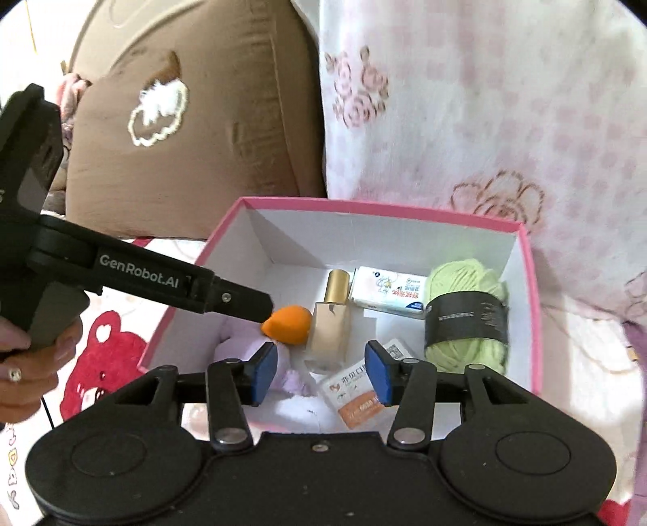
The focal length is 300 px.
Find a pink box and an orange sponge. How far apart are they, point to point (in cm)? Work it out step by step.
Pink box: pixel (530, 283), depth ≈ 19.0 cm
Orange sponge: pixel (288, 319), depth ≈ 29.1 cm
Offset in the image plane ≈ 19.5 cm
Depth offset = 29.1 − 19.0 = 10.1 cm
Distance = √(offset in the image plane² + depth offset²) = √(19.5² + 10.1²) = 22.0 cm
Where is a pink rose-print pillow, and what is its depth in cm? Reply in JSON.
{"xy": [485, 121], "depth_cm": 19.8}
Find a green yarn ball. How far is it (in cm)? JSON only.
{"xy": [466, 319], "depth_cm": 21.9}
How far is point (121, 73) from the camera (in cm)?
34.9
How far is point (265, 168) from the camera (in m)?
0.31
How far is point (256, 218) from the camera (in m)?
0.33
